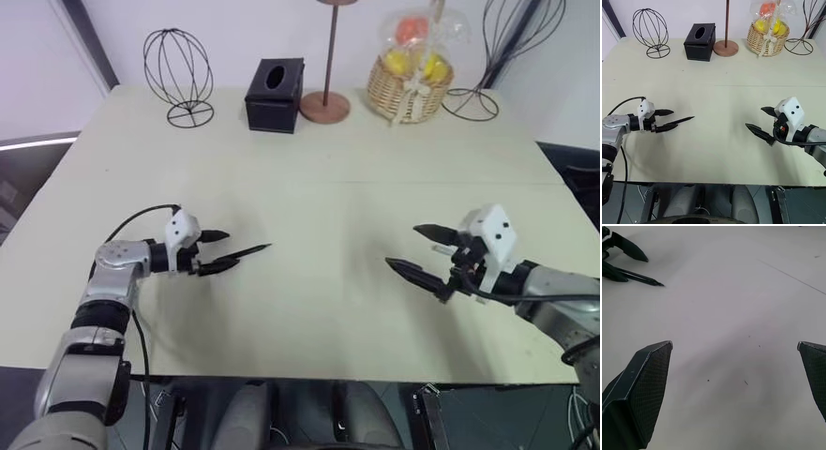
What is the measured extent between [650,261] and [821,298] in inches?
11.05

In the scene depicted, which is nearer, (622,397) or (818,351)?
(622,397)

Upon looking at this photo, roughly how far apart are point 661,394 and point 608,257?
34.8cm

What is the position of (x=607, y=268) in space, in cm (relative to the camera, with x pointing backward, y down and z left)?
(-28.2, -11.0, 16.7)

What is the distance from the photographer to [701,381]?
0.577 feet

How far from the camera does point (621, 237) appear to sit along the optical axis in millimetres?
306

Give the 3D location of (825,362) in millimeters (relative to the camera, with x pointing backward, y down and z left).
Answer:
(-80, 11, -48)

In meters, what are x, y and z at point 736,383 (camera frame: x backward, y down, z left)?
(-0.176, 0.044, -0.021)

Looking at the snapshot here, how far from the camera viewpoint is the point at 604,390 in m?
0.059

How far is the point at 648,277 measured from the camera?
0.297m

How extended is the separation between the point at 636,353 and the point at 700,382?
108mm

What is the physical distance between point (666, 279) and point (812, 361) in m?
0.257

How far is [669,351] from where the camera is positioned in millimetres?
98

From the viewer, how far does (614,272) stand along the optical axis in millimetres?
283

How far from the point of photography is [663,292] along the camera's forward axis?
0.895 ft

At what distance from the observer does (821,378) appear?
83 mm

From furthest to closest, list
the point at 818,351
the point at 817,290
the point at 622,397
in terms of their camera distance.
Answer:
the point at 817,290 → the point at 818,351 → the point at 622,397

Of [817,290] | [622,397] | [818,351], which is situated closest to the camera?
[622,397]

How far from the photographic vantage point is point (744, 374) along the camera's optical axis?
181 millimetres

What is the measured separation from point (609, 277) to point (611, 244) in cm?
6.8

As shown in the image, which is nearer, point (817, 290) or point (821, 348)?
point (821, 348)

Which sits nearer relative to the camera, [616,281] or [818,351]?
[818,351]

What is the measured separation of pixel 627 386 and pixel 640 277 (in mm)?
269
